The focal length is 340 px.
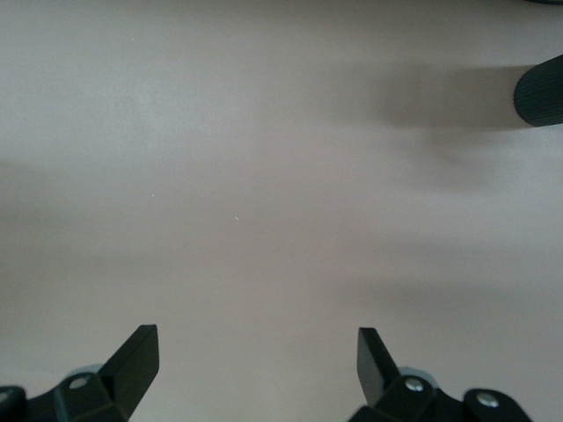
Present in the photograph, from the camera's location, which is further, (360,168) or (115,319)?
(115,319)

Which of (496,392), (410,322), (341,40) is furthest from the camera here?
(410,322)

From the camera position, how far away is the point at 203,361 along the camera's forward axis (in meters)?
0.628

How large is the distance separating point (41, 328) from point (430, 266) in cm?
71.8

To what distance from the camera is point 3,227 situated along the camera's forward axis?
60.4 cm

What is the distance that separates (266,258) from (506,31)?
52.6 centimetres

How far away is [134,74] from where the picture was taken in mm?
555

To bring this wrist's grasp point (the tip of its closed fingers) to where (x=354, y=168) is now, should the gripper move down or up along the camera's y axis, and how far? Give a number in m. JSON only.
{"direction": "up", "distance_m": 0.133}

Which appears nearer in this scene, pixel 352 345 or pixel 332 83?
pixel 332 83

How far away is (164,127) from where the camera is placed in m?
0.566

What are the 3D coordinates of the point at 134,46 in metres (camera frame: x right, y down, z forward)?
(-0.243, -0.270, 0.548)

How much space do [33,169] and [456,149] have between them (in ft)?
2.351

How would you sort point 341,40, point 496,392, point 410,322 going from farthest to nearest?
point 410,322, point 341,40, point 496,392

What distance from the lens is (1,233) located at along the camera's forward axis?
0.605 meters

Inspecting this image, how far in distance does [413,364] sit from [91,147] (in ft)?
2.241

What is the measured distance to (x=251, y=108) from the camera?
55.6 centimetres

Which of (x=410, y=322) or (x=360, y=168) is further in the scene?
(x=410, y=322)

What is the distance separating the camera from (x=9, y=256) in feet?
2.006

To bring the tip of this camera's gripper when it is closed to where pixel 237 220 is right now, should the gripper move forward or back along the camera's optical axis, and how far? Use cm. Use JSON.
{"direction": "forward", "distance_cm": 42.1}

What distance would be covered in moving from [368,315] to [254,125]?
1.255 feet

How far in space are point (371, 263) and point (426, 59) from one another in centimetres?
34.2

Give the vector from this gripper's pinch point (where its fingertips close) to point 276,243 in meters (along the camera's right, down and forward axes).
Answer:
(-0.001, -0.005, 0.424)

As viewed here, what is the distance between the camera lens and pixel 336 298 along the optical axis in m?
0.599

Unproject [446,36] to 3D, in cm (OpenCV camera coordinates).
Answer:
(25.4, -27.5, 52.7)

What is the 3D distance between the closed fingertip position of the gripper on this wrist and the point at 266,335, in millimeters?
480

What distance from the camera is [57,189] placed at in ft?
1.934

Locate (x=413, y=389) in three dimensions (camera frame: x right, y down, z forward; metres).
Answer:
(0.039, 0.053, 0.101)
